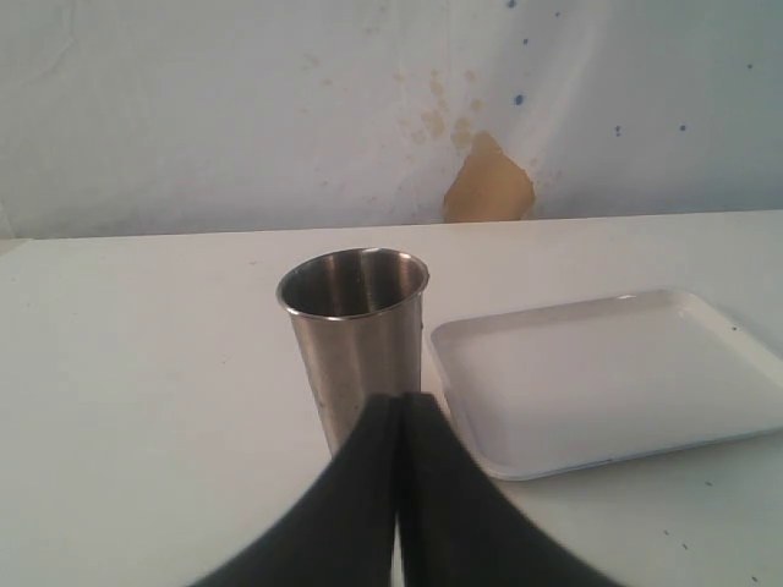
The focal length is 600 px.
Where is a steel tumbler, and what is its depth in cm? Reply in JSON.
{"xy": [354, 325], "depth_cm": 30.1}
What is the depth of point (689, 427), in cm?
38.0
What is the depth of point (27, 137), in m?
0.70
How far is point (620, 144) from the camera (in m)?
0.69
